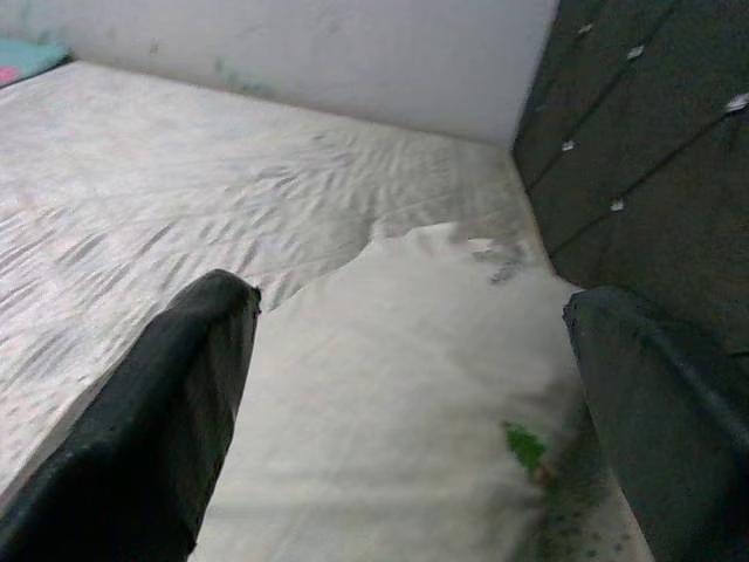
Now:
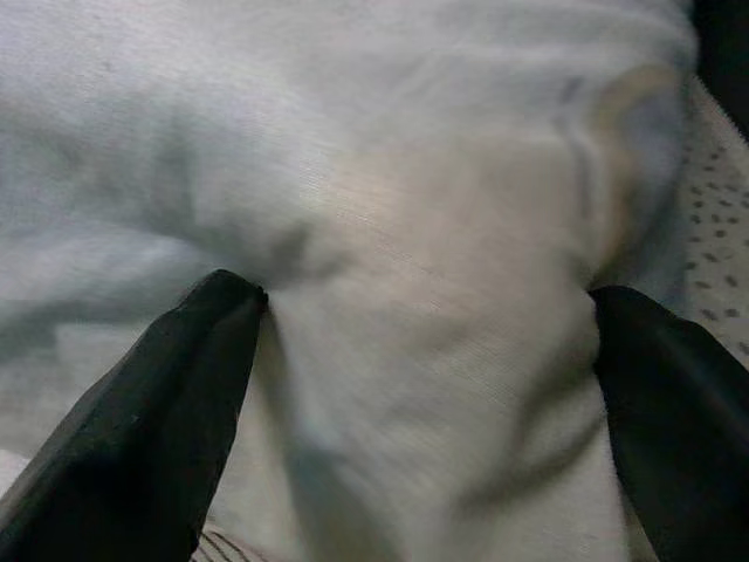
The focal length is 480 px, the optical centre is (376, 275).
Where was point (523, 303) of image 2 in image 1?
out of view
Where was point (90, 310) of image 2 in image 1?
out of view
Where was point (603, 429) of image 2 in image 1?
out of view
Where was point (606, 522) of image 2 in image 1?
out of view
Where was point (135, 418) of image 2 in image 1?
on the gripper
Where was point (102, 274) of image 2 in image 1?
out of view
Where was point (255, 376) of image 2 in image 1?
out of view
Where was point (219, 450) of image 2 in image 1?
on the gripper
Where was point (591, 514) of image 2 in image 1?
out of view
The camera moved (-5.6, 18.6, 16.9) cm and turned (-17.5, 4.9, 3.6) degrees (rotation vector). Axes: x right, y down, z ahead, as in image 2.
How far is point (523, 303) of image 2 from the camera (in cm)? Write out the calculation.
Match in image 1: out of view, so can't triangulate
Depth ≈ 7.9 cm
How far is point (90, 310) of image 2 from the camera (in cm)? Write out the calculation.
Match in image 1: out of view, so can't triangulate
Depth ≈ 10.6 cm
